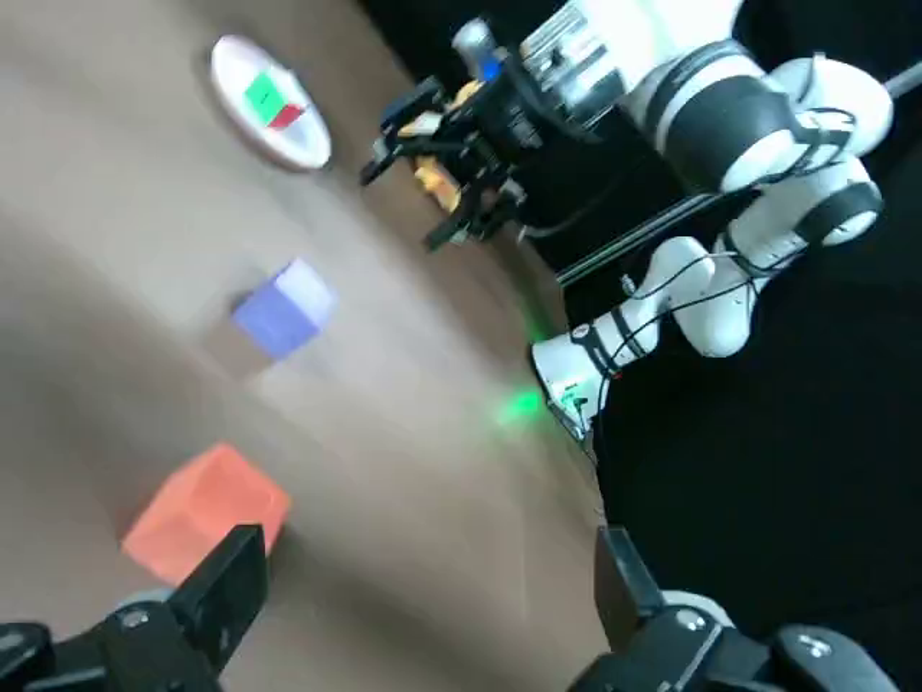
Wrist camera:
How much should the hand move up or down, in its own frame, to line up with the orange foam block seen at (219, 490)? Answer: 6 cm down.
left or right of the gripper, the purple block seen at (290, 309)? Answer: Left.
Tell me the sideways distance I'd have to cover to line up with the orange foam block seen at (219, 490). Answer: 15 cm to the left.
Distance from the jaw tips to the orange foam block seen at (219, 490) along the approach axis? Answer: Roughly 18 cm.
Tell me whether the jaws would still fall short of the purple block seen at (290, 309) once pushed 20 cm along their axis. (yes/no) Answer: Yes.
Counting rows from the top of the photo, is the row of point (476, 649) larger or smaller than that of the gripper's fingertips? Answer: Larger.
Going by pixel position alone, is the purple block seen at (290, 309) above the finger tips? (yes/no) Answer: Yes.
